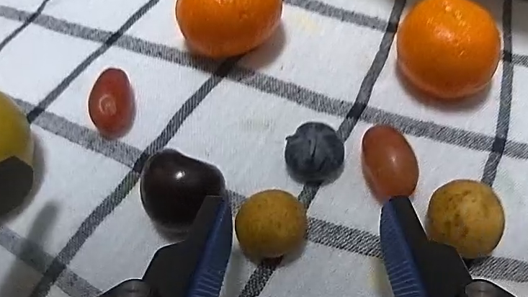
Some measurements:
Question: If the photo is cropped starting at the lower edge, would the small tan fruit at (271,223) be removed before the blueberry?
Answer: yes

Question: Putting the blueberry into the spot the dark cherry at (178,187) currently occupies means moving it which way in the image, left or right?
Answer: left

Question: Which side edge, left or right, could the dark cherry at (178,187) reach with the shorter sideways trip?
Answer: left

